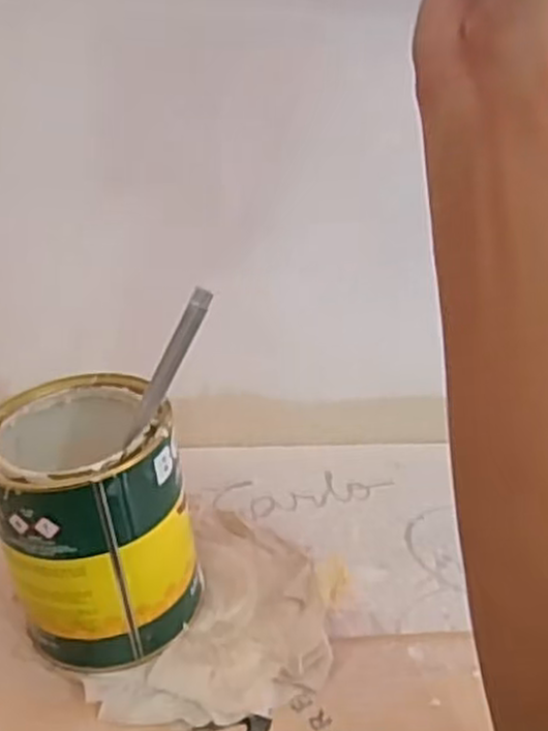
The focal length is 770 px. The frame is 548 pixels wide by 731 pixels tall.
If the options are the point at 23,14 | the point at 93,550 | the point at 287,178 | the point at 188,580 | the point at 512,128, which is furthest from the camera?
the point at 287,178

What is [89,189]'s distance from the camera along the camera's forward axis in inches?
23.17

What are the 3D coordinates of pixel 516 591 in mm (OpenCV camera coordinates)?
(91, 85, 291)

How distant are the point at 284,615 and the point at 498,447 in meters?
0.217

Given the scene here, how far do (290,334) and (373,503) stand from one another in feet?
0.515

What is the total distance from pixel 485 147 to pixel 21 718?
35.4 centimetres

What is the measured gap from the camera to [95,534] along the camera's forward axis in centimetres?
37.7

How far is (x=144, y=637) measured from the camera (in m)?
0.417

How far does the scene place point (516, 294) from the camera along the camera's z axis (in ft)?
0.972

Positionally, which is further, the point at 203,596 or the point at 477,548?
the point at 203,596

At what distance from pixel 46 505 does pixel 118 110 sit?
326mm

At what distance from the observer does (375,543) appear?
0.552 metres

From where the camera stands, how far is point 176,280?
61.6cm

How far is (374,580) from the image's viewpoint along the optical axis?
20.19 inches

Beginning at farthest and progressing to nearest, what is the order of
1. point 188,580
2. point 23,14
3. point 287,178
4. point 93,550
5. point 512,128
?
1. point 287,178
2. point 23,14
3. point 188,580
4. point 93,550
5. point 512,128

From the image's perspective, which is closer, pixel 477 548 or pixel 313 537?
pixel 477 548

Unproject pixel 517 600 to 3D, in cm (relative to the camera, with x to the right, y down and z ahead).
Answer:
(9.1, 8.8, 29.1)

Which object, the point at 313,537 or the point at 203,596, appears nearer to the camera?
the point at 203,596

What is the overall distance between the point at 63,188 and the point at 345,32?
0.797 ft

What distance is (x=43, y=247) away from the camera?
23.64 inches

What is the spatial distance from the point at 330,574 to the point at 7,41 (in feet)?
1.408

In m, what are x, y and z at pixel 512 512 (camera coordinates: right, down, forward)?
(0.089, 0.055, 0.289)

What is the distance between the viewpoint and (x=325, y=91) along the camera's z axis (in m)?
0.589
